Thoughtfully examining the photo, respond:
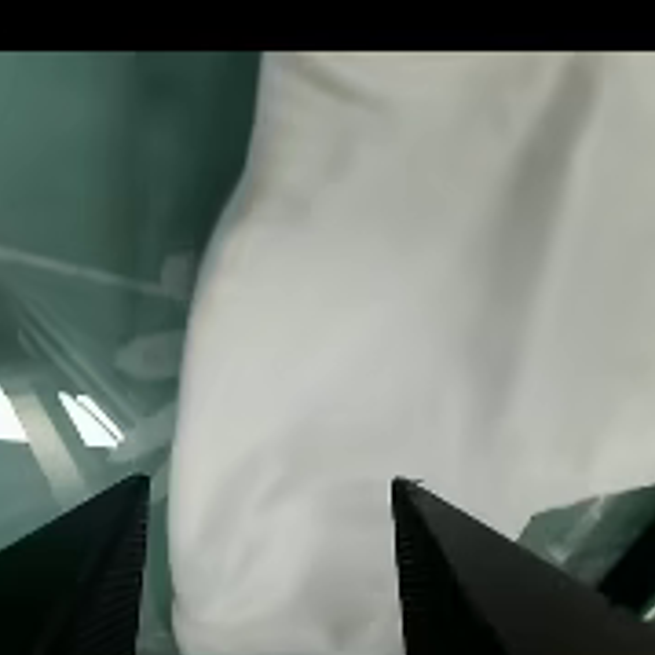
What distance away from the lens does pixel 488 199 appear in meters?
0.28

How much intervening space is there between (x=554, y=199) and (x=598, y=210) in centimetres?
4.1

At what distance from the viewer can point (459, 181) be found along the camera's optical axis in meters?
0.26

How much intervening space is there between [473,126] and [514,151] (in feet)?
0.09

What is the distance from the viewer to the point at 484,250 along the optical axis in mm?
292

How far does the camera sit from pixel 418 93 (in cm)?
22.4

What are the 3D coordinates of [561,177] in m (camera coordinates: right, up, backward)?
(0.077, 0.049, -0.295)

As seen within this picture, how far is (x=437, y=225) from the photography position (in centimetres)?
26.4

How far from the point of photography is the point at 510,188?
280 mm

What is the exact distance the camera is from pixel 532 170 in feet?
0.93

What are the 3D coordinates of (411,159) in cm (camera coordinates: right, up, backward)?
(2.2, 4.5, -23.7)

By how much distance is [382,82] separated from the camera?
213 millimetres

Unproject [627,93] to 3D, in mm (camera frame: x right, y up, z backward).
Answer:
(98, 77, -297)

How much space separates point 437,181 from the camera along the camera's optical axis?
251 mm
